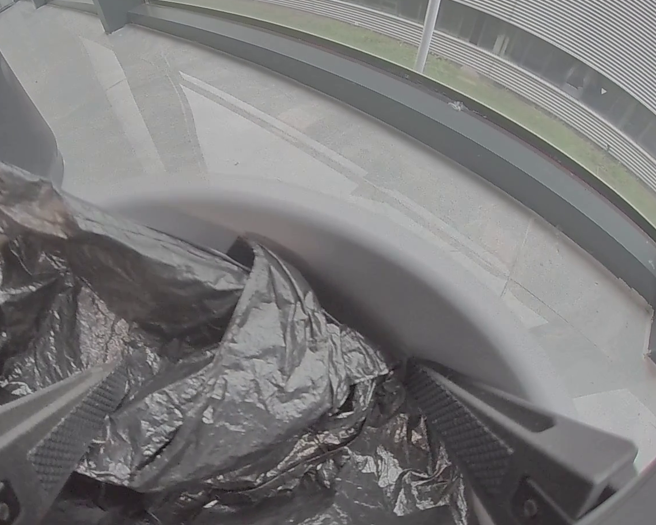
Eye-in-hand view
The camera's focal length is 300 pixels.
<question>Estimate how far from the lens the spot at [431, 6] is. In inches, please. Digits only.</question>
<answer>13.2</answer>
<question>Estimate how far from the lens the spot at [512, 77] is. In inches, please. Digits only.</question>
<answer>14.0</answer>
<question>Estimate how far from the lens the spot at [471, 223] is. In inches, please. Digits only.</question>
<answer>15.1</answer>
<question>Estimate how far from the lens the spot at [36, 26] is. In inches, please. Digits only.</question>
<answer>27.2</answer>
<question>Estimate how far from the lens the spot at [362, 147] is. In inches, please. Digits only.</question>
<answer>16.7</answer>
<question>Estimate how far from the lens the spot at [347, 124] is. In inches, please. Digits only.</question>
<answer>17.5</answer>
